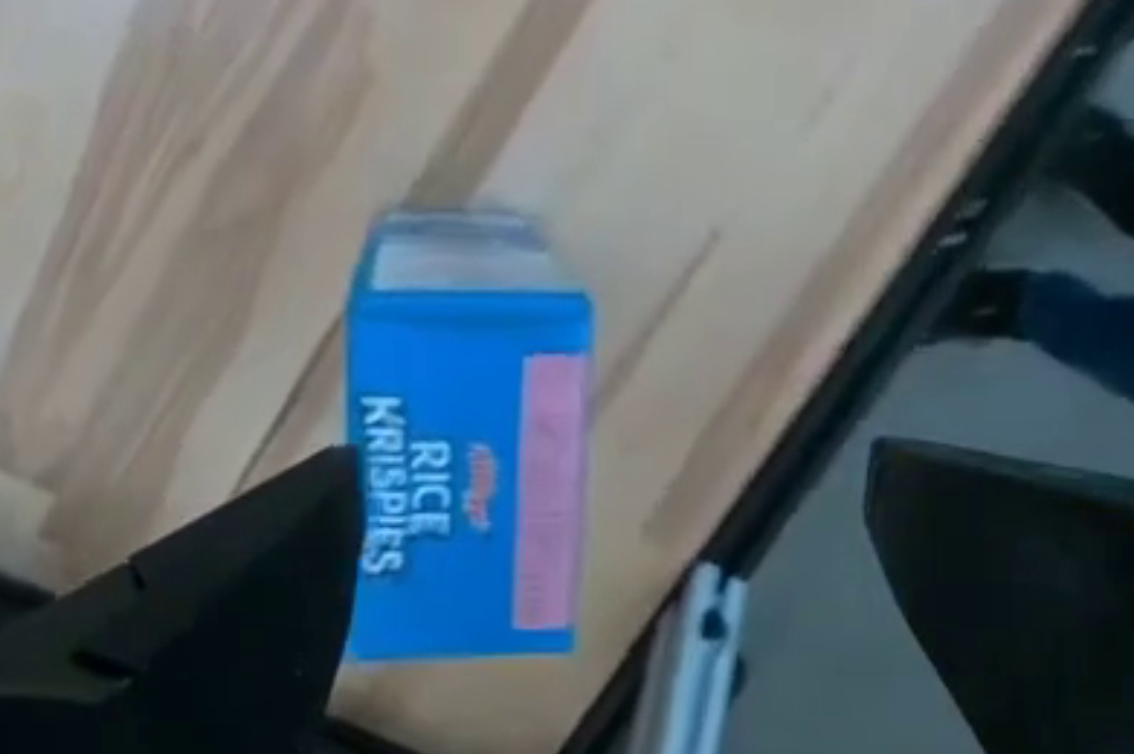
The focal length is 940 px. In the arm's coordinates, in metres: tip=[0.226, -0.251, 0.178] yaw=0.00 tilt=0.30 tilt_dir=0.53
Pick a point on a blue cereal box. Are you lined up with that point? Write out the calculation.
Blue cereal box: at (471, 305)
Spot straight below the gripper: (510, 380)
Offset right in the image ≈ -0.006 m
Offset up in the image ≈ 0.013 m
Image right, in the arm's axes = (cos(yaw), sin(yaw)) = (cos(0.00), sin(0.00)) = (1.000, 0.000)
Image up, in the arm's axes = (-sin(yaw), cos(yaw)) = (0.000, 1.000)
Move = offset right × image right + offset up × image up = -0.006 × (1.000, 0.000) + 0.013 × (0.000, 1.000) = (-0.006, 0.013) m
Goal = tip + move = (0.226, -0.251) + (-0.006, 0.013) = (0.220, -0.238) m
Length of the move = √((-0.006)² + 0.013²) = 0.014 m
Lined up (within 0.02 m)? 0.014 < 0.02, so yes
